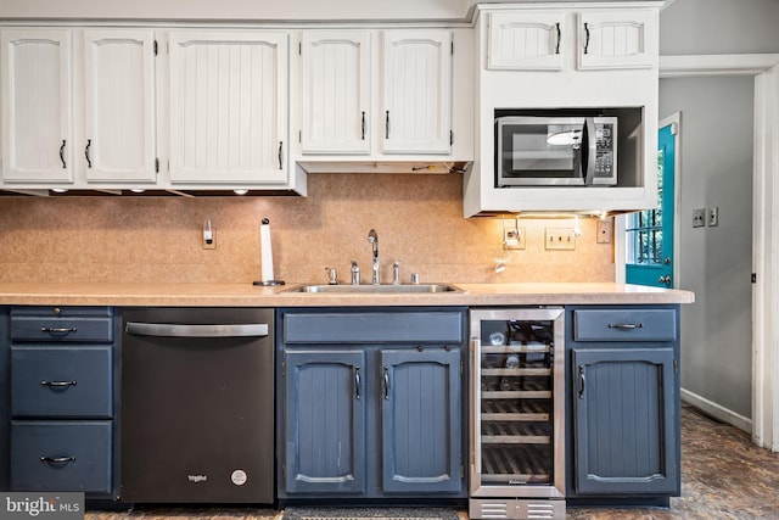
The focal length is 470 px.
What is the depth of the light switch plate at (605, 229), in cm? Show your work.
Edge pixels: (604, 218), (604, 244)
Real size ≈ 13.6 cm
Apparent size = 244 - 218 = 26 px
Depth = focal length · real size / apparent size = 470 · 13.6 / 26 = 245.8 cm
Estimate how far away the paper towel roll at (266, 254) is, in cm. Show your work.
Edge pixels: (265, 217), (267, 282)
Real size ≈ 33.3 cm
Apparent size = √((267 - 265)² + (282 - 217)²) = 65 px
Depth = focal length · real size / apparent size = 470 · 33.3 / 65 = 240.8 cm
